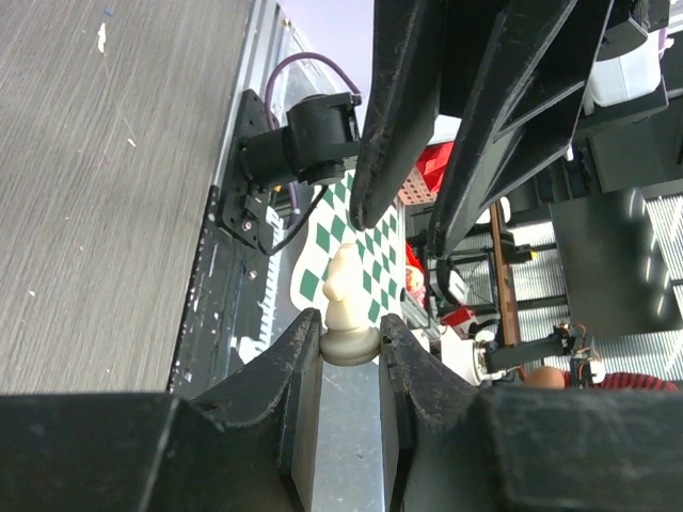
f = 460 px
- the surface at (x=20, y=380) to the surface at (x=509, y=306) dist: 112.1 inches
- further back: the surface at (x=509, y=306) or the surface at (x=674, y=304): the surface at (x=674, y=304)
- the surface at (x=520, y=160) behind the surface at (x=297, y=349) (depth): 2.3 inches
